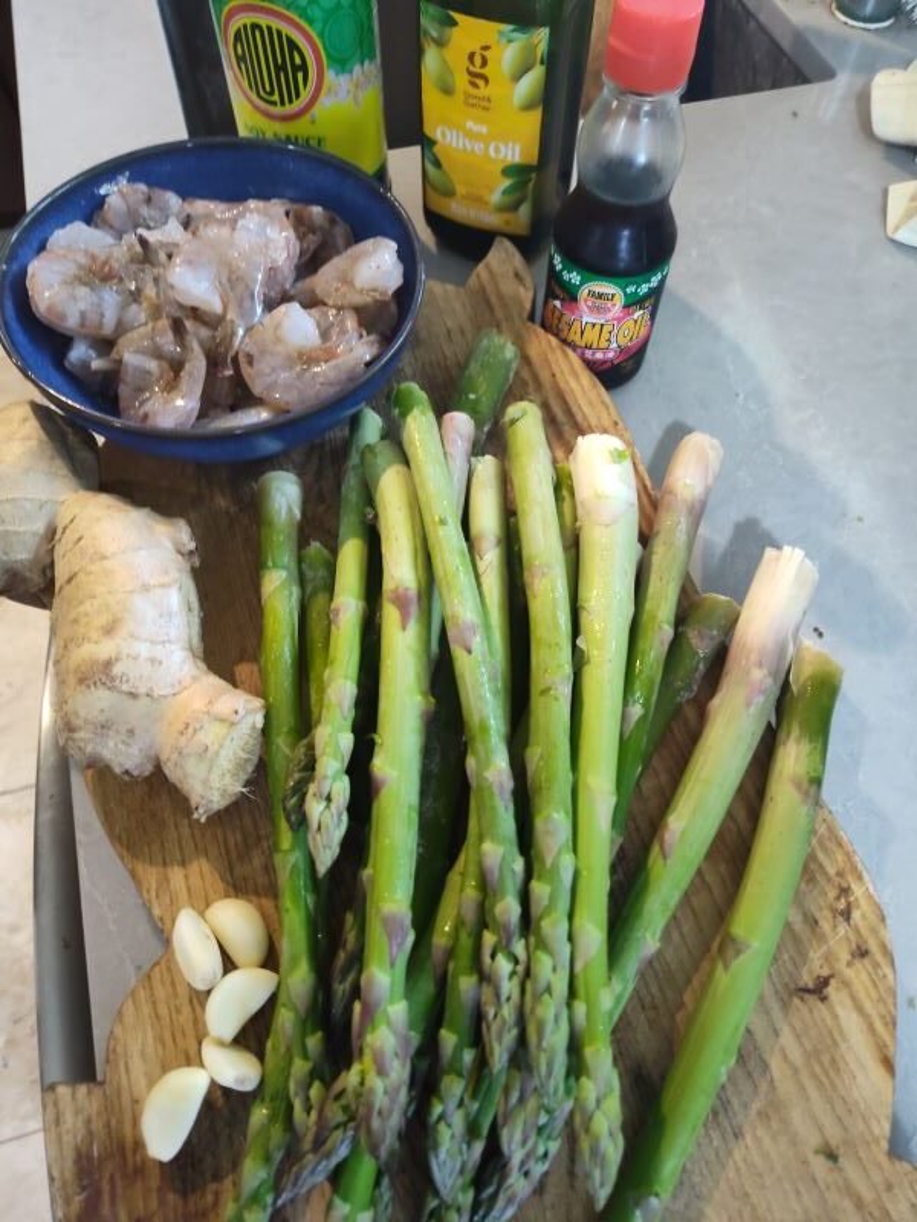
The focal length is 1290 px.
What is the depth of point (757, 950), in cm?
33.5
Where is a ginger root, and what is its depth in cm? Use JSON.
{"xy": [144, 654], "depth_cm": 35.8}
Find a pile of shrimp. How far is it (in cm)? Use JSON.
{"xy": [216, 304], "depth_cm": 39.5}
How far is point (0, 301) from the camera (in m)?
0.38
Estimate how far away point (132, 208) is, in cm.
41.2
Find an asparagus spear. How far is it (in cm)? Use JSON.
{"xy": [595, 788], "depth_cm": 33.8}
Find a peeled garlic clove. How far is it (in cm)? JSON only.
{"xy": [171, 1111], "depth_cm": 32.4}
